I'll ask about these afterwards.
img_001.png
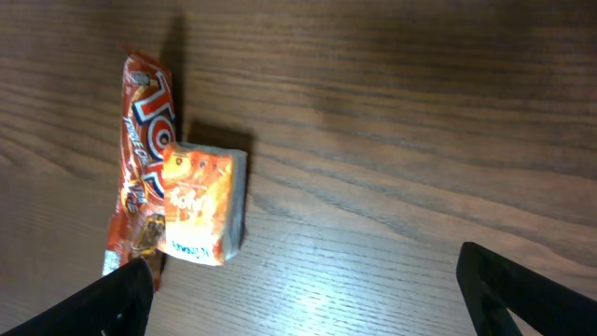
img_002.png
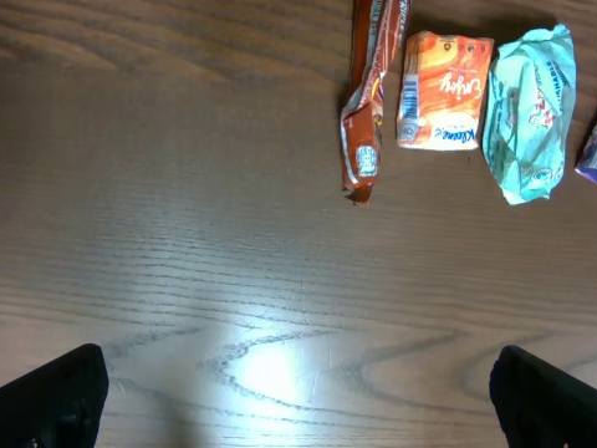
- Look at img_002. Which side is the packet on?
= right
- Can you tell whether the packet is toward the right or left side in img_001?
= left
